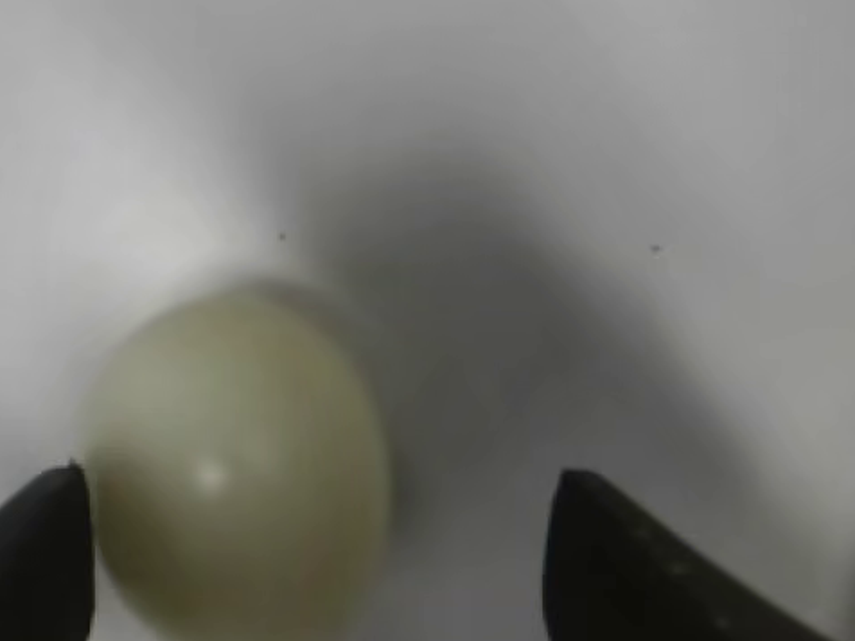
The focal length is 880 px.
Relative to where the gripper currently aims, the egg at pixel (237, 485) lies one centimetre to the left and zero centimetres up.
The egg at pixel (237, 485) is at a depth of twelve centimetres.
